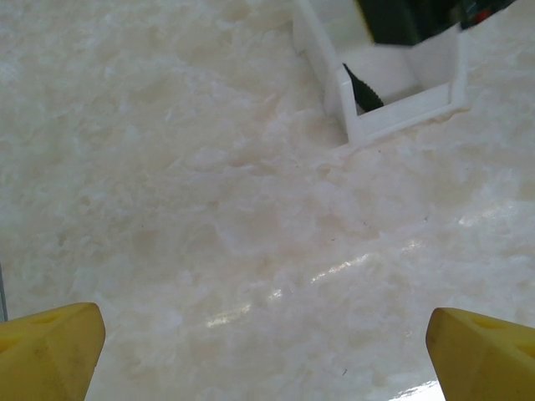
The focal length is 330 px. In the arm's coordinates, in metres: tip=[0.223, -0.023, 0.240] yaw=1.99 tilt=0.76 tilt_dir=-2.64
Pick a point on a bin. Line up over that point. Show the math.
Bin: at (401, 104)
Going straight down, the gripper lands at: (283, 309)
Offset right in the picture ≈ 0.115 m
Offset up in the picture ≈ 0.185 m
Picture right, in the arm's axes = (cos(yaw), sin(yaw)) = (cos(1.99), sin(1.99)) = (-0.407, 0.913)
Picture up, in the arm's axes = (-sin(yaw), cos(yaw)) = (-0.913, -0.407)
Move = offset right · picture right + offset up · picture up = 0.115 · (-0.407, 0.913) + 0.185 · (-0.913, -0.407) = (-0.216, 0.030) m
New position = tip + move = (0.223, -0.023) + (-0.216, 0.030) = (0.007, 0.007) m
Length of the move = √((-0.216)² + 0.030²) = 0.218 m
Lined up before moving (within 0.02 m)? 0.218 ≥ 0.02, so no
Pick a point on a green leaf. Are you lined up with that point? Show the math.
Green leaf: at (361, 88)
Going straight down, the gripper lands at: (283, 309)
Offset right in the picture ≈ 0.086 m
Offset up in the picture ≈ 0.223 m
Picture right, in the arm's axes = (cos(yaw), sin(yaw)) = (cos(1.99), sin(1.99)) = (-0.407, 0.913)
Picture up, in the arm's axes = (-sin(yaw), cos(yaw)) = (-0.913, -0.407)
Move = offset right · picture right + offset up · picture up = 0.086 · (-0.407, 0.913) + 0.223 · (-0.913, -0.407) = (-0.239, -0.012) m
New position = tip + move = (0.223, -0.023) + (-0.239, -0.012) = (-0.016, -0.035) m
Length of the move = √((-0.239)² + (-0.012)²) = 0.239 m
Lined up (within 0.02 m)? 0.239 ≥ 0.02, so no
